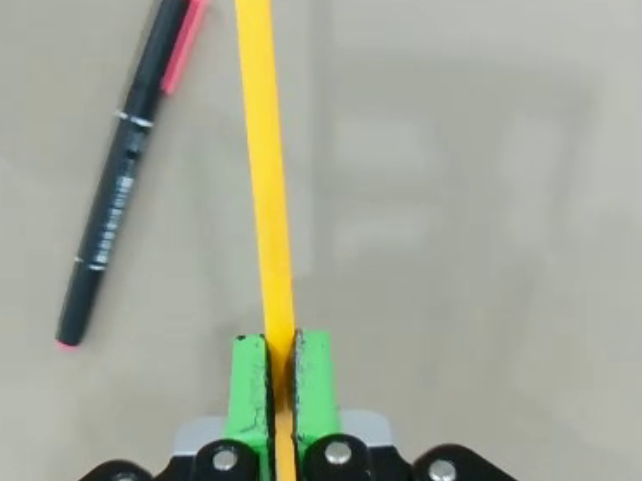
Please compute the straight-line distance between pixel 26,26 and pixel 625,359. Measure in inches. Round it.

9 in

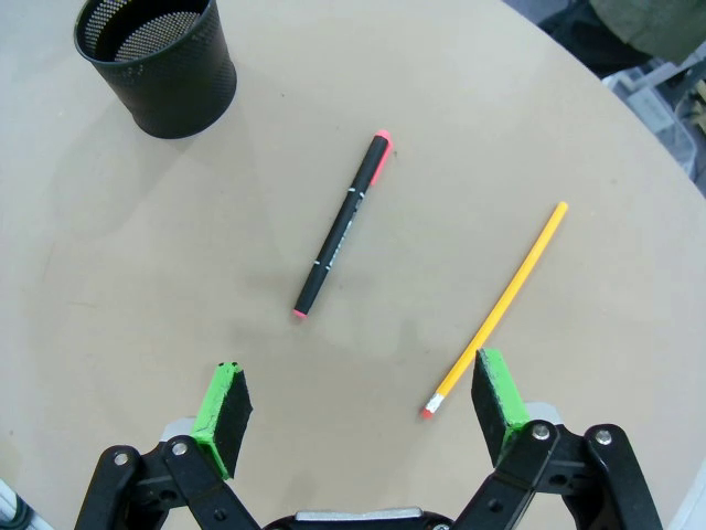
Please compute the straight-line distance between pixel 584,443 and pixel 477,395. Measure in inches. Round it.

2 in

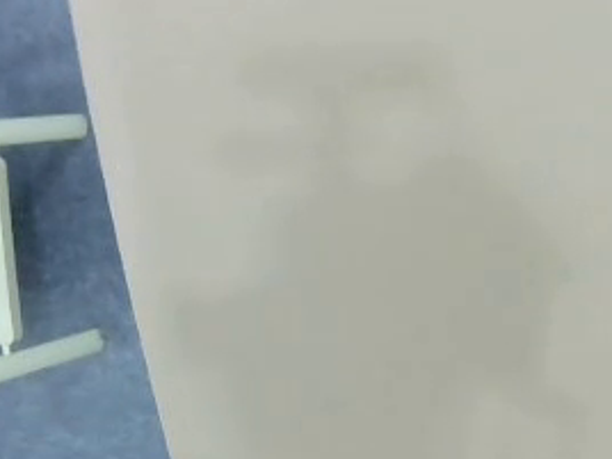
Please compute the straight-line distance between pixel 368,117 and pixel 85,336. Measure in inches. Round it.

43 in

